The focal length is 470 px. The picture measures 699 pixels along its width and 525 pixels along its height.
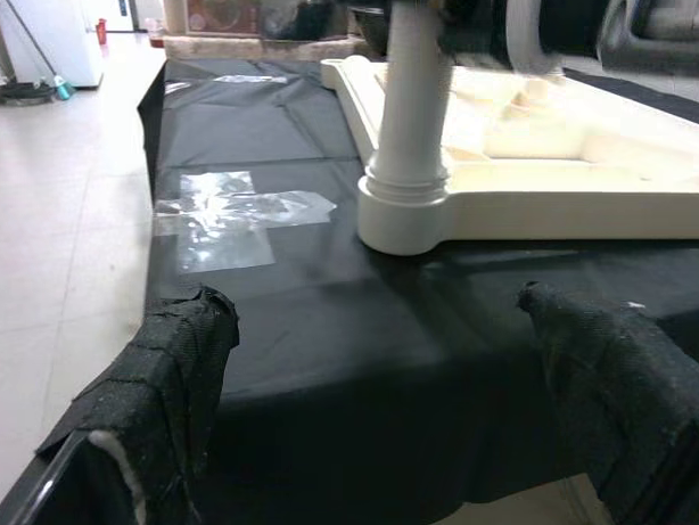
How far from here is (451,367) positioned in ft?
0.679

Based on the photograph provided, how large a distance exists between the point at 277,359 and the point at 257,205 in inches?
6.35

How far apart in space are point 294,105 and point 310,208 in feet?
0.969

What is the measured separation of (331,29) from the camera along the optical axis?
1.229m

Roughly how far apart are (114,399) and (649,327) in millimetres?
82

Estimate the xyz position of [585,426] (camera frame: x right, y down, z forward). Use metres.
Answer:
(0.040, 0.028, 0.078)

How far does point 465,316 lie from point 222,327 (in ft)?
0.543

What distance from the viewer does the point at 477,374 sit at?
20.8 centimetres

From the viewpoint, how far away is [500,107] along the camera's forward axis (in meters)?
0.505

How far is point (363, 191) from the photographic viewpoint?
0.913 feet

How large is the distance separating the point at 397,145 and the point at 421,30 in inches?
2.31

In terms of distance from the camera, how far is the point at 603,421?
7.4 centimetres

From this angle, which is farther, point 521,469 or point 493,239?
point 493,239

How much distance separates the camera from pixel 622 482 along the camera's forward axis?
2.71 inches

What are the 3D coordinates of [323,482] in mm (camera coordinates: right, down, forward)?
(-11, 96, 202)

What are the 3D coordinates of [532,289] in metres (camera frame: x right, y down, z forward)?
(0.040, 0.006, 0.102)

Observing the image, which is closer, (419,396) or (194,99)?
(419,396)

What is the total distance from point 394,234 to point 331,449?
12.9 centimetres

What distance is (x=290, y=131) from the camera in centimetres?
49.2

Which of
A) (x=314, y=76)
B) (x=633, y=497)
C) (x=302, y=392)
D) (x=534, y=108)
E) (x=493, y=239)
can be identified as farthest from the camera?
(x=314, y=76)

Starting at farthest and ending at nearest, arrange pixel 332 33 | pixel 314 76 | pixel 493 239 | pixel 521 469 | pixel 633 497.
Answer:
pixel 332 33 → pixel 314 76 → pixel 493 239 → pixel 521 469 → pixel 633 497

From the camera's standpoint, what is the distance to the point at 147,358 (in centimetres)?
7.1
